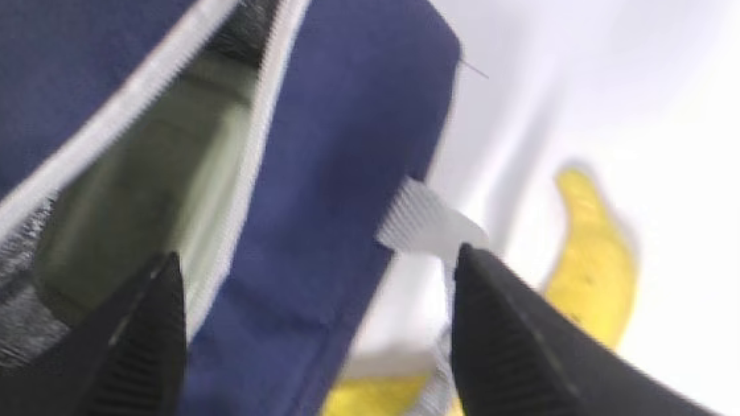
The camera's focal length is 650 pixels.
lateral delta fingertips to the banana at 591,288
Reply in plain English. -> 111 mm right or so.
Please estimate how far the banana at 591,288 lies ahead of the gripper tips along its pointing axis. Reply in plain English. -> Something like 112 mm.
